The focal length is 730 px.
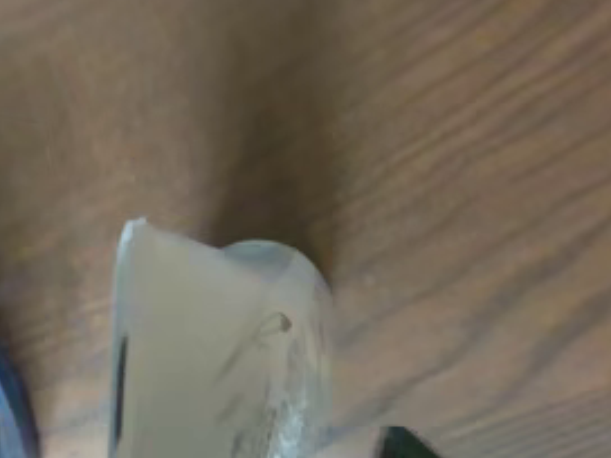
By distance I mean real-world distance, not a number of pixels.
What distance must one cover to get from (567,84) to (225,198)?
12.2 cm

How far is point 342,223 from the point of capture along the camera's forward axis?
0.263m

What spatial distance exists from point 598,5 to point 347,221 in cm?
10.9

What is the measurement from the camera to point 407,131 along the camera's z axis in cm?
26.2

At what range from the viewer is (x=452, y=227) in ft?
0.864

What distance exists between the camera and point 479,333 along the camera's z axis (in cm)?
26.5

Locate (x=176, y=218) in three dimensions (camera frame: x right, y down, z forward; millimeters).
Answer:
(-48, -4, 264)

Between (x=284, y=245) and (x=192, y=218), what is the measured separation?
0.035m

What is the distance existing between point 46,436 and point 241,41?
0.165m

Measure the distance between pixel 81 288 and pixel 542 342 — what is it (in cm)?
16.3

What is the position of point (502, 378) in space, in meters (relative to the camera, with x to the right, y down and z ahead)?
(0.066, 0.051, 0.265)

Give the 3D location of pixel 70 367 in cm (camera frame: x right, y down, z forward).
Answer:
(-8.9, 5.2, 26.6)

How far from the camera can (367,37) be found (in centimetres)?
26.1

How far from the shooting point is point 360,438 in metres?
0.266

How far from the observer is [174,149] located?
263mm

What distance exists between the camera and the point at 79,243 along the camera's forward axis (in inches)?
10.40

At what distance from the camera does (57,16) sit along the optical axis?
261mm

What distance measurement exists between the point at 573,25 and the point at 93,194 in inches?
6.94
